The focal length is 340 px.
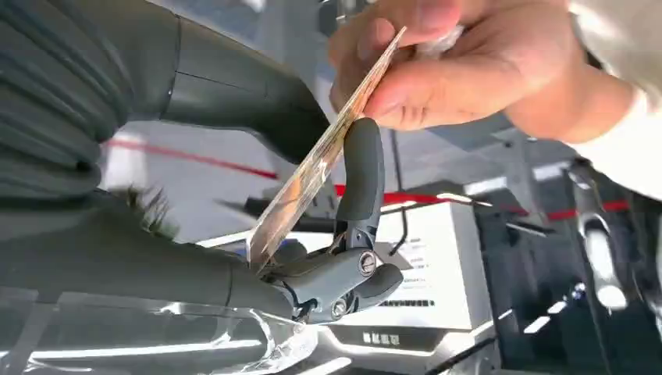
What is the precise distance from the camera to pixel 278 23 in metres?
1.21

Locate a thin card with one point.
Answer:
(316, 168)

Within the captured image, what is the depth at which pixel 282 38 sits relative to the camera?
1.19m

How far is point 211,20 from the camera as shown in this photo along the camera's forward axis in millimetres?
1516

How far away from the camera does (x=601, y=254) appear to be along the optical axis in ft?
4.62
